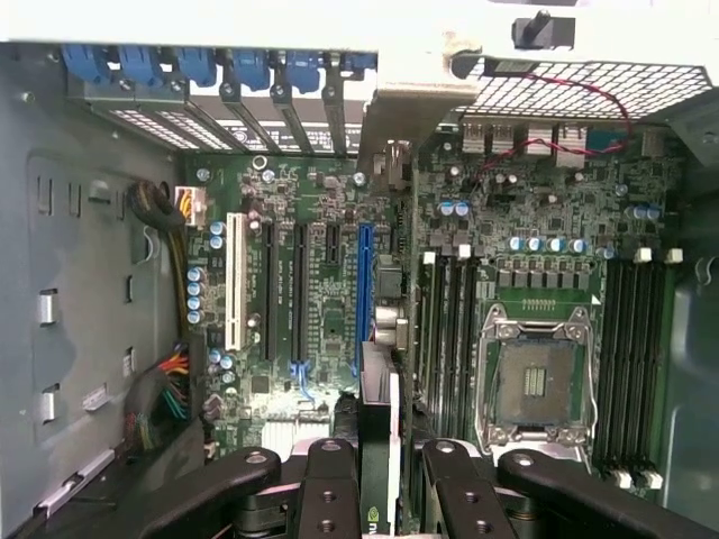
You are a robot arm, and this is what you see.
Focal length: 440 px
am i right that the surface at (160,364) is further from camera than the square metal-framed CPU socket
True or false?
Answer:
false
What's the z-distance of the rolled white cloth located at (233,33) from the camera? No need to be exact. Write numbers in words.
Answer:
no rolled white cloth in view
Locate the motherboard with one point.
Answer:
(326,291)
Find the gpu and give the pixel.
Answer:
(380,449)
